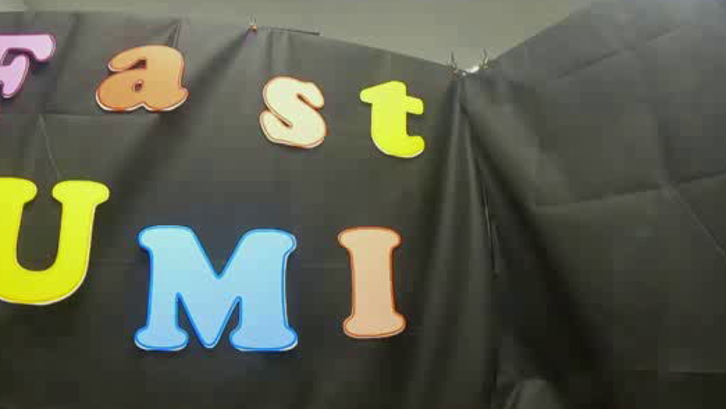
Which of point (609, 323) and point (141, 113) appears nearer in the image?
point (609, 323)

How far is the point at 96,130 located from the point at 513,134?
1.111m

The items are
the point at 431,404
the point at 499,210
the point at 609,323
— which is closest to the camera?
the point at 609,323

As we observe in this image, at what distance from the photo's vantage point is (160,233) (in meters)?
0.933

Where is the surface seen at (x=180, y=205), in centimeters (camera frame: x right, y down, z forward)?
(-42.1, -0.3, 97.8)

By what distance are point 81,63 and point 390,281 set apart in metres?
1.037

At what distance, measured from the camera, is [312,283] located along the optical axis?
3.348 ft

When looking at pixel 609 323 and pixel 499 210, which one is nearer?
pixel 609 323

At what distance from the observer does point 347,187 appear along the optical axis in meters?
1.157

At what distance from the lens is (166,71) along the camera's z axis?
107.8 centimetres

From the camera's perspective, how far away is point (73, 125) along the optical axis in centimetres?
90.9

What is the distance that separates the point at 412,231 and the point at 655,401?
0.754 m

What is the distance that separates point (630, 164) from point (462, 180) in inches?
20.05

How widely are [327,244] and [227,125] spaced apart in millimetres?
431

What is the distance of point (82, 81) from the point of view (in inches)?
37.44

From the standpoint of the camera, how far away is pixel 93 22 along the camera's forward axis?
1020 millimetres

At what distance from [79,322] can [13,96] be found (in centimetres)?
66.7

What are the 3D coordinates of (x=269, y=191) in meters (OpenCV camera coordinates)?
(-0.227, -0.038, 1.076)

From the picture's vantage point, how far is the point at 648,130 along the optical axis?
0.840m

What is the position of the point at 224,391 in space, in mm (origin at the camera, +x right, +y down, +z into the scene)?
(-297, 464, 869)

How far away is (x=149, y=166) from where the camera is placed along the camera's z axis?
0.984 metres

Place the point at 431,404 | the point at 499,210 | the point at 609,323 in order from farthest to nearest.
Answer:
the point at 499,210, the point at 431,404, the point at 609,323

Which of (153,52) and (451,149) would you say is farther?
(451,149)
